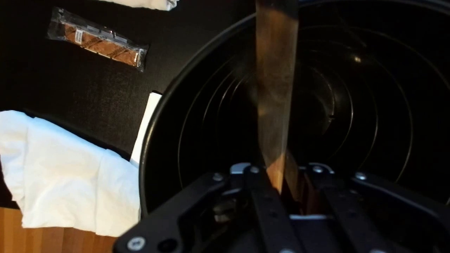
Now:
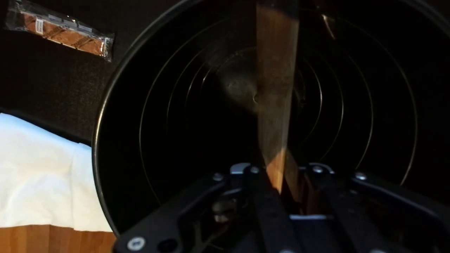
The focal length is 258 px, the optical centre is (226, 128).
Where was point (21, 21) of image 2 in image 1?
[62, 31]
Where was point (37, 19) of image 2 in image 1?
[77, 30]
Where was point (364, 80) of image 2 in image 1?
[404, 98]
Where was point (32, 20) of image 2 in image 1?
[72, 31]
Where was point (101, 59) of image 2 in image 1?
[134, 69]
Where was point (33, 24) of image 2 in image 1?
[73, 34]
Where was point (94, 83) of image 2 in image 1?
[124, 92]
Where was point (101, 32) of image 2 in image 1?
[136, 43]
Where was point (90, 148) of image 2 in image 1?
[116, 154]
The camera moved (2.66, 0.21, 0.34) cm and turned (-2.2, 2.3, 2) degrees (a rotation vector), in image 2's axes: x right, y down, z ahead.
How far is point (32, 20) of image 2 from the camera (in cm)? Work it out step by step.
Match in image 1: (72, 31)
Lens distortion: small
With the camera's turn undone = (72, 31) rotated by (2.2, -2.3, -2) degrees = (51, 23)
Parallax in x = 51 - 32 = 19 px
Pixels from centre = 51 - 226 = -175 px
Depth = (focal length · move right - pixels from centre · move ahead) / parallax = (258 · 2.66 - (-175) · 0.34) / 19 = (686.28 - (-59.5)) / 19 = 745.78 / 19 = 39.3 cm
